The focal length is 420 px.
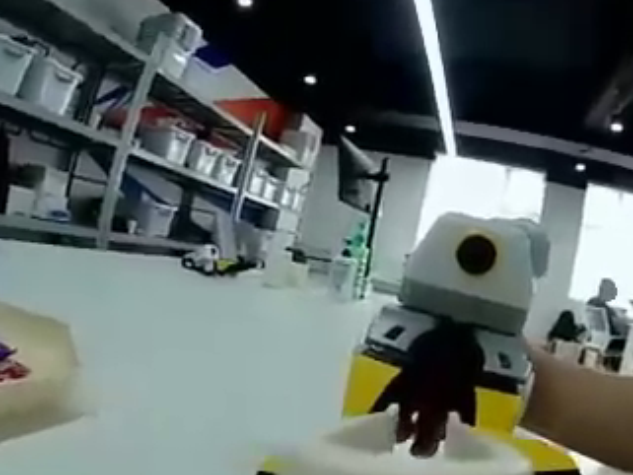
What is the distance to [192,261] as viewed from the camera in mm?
1291

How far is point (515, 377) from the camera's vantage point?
16.8 centimetres

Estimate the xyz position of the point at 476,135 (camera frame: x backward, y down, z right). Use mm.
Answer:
(-4714, -1277, 1908)

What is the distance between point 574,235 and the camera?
4847mm

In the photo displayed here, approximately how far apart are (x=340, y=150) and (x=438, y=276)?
1.971 metres

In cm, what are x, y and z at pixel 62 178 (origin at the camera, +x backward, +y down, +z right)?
(-221.0, -36.0, -160.1)

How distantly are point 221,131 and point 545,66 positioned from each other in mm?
2961

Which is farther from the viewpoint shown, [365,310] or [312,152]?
[312,152]

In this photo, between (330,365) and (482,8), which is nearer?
(330,365)

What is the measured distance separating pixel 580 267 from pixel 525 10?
3727 millimetres

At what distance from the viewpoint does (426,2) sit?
2286 mm

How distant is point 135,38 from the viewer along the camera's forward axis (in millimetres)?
2770

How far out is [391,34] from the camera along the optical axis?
327.4 cm

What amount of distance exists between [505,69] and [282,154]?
93.72 inches

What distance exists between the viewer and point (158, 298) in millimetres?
738

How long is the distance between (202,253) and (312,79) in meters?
3.639

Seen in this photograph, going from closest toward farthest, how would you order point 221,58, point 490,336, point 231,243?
point 490,336 < point 231,243 < point 221,58

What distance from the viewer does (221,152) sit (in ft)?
10.995

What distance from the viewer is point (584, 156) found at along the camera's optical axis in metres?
4.194

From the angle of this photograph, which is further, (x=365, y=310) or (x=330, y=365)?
(x=365, y=310)

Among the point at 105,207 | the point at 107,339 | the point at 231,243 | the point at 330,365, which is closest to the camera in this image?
the point at 107,339

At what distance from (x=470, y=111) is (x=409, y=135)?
120.6 centimetres

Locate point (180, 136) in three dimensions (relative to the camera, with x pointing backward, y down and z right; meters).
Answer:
(-2.906, -0.725, -1.028)
